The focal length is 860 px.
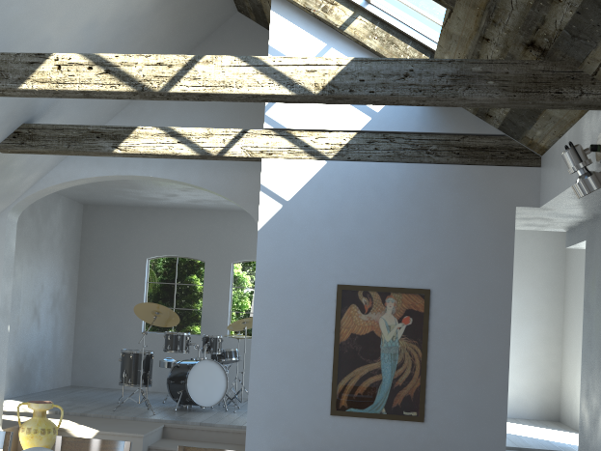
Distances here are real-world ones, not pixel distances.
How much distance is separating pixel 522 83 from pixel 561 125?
3.67 feet

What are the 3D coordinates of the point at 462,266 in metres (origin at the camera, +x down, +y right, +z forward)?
(0.32, 1.28, 6.85)

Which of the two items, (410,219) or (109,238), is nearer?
(410,219)

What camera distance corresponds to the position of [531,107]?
5.14 meters

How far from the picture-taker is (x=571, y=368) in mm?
12298

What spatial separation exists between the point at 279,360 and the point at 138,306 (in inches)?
176

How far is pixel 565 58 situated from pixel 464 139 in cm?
204

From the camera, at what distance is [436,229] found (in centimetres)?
690

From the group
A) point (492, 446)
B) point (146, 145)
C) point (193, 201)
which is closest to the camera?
point (492, 446)

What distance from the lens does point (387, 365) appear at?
268 inches

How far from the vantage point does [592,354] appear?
7.09 meters

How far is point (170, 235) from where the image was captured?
13.6 metres

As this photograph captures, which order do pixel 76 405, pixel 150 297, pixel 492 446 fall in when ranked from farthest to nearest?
pixel 150 297, pixel 76 405, pixel 492 446

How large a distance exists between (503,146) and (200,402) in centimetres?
572

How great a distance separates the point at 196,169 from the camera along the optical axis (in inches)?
331

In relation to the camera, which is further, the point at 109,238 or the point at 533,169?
the point at 109,238

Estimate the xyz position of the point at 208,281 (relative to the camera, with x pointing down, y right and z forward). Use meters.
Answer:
(0.89, -1.46, 13.49)

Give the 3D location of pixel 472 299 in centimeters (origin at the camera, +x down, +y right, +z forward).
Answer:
(59, 135, 682)

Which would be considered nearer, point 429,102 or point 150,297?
point 429,102

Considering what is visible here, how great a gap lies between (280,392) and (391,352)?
946mm

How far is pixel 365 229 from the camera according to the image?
695 centimetres

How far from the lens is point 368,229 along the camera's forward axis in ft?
22.8

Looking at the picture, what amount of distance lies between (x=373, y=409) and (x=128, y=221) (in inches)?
309
